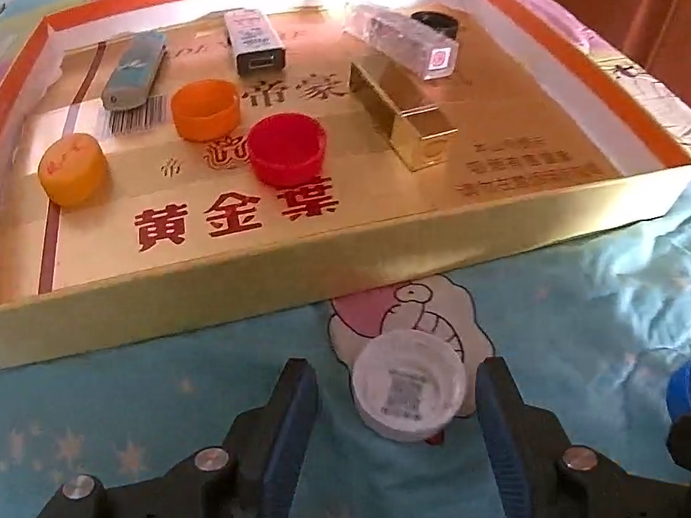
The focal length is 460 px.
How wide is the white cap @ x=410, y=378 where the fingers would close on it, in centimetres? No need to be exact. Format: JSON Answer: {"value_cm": 3}
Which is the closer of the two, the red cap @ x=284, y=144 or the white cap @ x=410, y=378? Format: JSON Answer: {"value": "white cap"}
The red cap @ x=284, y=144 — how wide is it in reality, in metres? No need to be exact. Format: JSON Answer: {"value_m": 0.03}
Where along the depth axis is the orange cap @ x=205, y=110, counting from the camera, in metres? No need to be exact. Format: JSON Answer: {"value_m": 0.17}
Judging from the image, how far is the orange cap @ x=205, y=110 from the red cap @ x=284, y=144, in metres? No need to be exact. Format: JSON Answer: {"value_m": 0.04}
